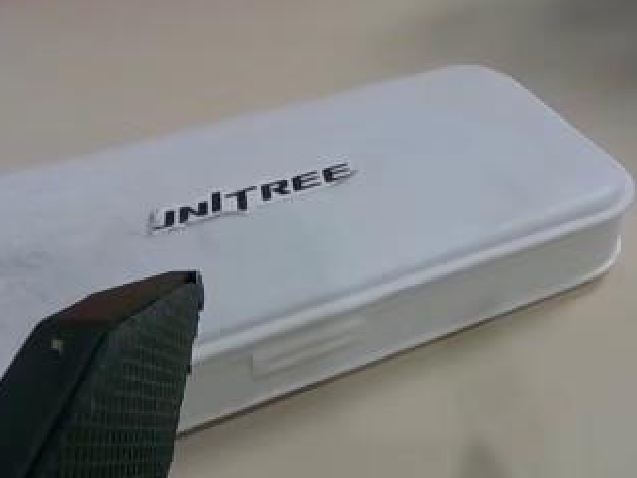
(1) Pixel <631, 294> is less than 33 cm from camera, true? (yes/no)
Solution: yes
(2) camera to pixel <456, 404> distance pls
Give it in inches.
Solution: about 7.0 in
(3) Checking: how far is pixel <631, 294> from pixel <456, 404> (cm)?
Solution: about 5.8 cm
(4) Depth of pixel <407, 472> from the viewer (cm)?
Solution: about 16.7 cm
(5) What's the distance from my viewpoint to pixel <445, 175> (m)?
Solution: about 0.188 m
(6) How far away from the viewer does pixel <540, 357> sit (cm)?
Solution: about 18.6 cm
